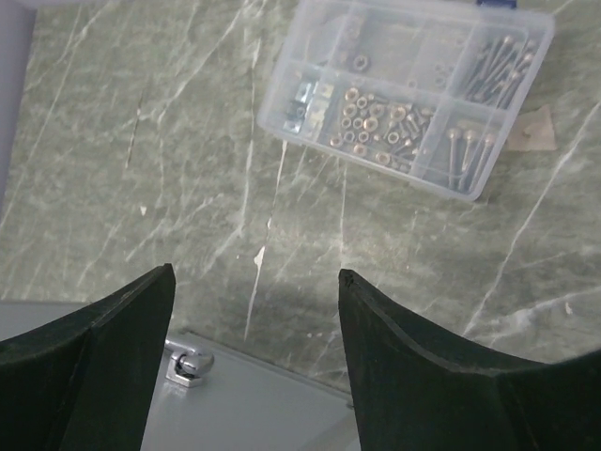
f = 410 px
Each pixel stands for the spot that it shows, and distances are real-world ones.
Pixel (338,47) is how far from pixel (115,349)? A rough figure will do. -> ~13 inches
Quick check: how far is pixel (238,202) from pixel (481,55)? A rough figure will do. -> ~10 inches
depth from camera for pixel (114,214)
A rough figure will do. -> ~20 inches
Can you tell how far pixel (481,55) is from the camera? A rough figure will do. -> ~12 inches
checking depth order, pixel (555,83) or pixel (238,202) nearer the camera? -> Pixel (555,83)
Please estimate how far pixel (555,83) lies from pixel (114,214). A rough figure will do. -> ~19 inches
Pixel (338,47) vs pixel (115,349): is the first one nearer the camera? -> No
